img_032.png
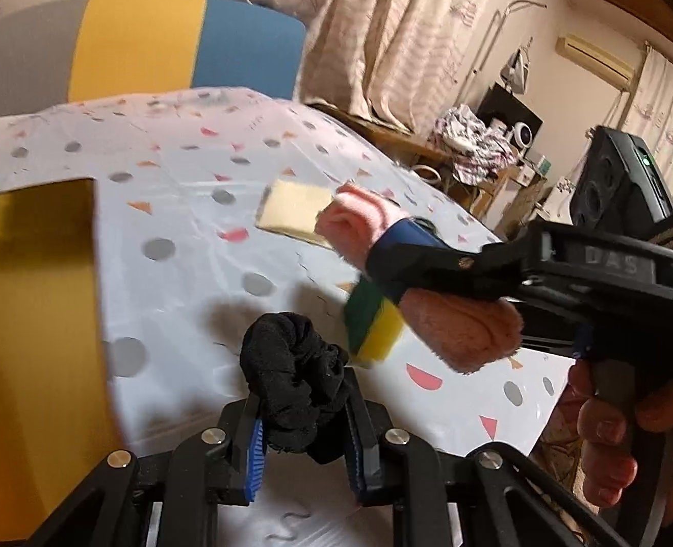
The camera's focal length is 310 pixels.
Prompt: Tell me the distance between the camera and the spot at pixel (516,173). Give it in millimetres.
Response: About 1891 millimetres

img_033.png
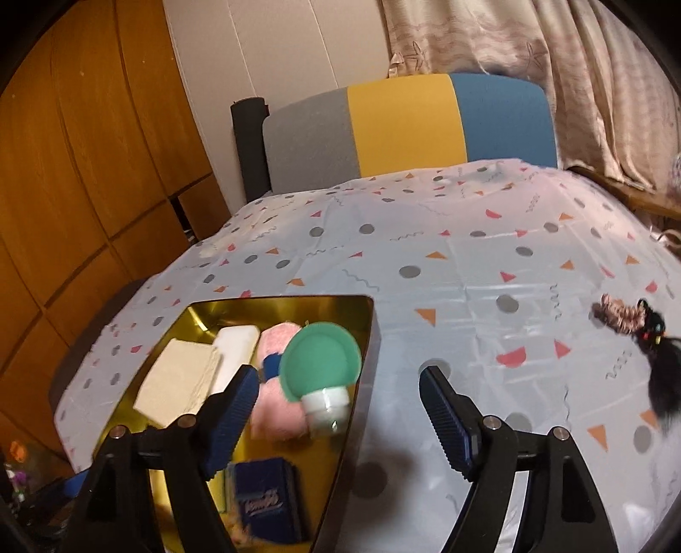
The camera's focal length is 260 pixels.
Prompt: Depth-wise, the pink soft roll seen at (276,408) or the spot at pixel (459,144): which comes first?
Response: The pink soft roll seen at (276,408)

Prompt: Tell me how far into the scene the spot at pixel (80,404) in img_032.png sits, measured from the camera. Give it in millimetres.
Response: About 124 millimetres

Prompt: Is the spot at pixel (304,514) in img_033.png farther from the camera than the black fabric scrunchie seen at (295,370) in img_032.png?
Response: Yes

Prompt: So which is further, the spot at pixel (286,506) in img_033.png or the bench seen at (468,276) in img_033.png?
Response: The bench seen at (468,276) in img_033.png

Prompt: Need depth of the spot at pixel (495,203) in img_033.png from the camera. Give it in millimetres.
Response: About 445 millimetres

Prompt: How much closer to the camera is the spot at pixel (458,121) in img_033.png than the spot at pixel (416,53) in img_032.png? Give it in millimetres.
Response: 502 millimetres

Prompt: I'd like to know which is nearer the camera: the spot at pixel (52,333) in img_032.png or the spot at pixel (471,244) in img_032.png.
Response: The spot at pixel (52,333) in img_032.png

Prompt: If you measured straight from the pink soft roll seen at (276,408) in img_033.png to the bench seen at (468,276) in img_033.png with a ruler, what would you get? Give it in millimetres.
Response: About 282 millimetres

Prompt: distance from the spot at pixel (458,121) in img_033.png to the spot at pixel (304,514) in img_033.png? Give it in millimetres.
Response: About 989 millimetres

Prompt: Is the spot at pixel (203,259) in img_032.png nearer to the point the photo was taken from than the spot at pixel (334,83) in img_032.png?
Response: Yes

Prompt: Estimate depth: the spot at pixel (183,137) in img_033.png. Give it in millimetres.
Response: About 992 millimetres

